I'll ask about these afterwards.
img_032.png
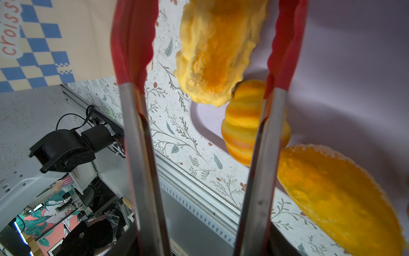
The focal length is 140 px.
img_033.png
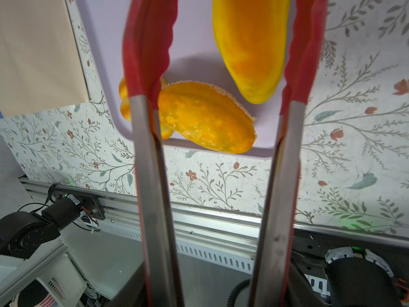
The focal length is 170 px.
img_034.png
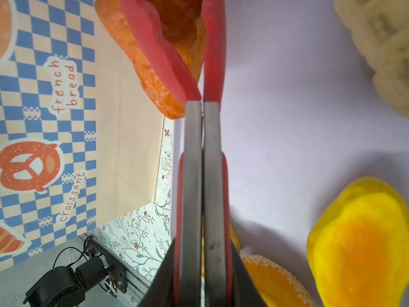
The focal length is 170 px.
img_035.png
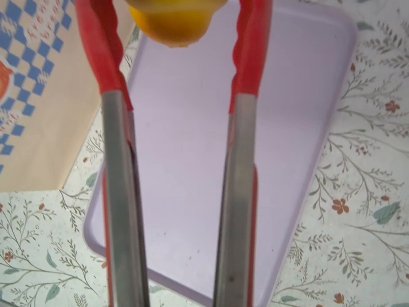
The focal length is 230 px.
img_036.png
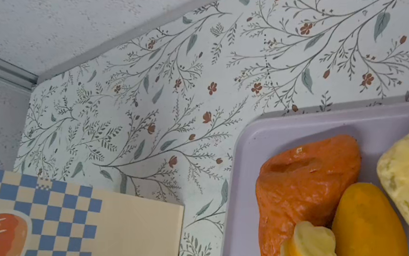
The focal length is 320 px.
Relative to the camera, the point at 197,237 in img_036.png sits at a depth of 39.0 cm.
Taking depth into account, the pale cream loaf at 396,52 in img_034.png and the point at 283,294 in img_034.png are 19.7 cm apart.
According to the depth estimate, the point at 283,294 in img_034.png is 16.7 cm from the camera.
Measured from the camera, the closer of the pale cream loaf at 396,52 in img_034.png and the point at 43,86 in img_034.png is the pale cream loaf at 396,52 in img_034.png.
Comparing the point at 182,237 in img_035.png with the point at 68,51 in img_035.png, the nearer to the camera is the point at 68,51 in img_035.png.
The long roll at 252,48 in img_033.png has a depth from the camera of 13.0 cm.
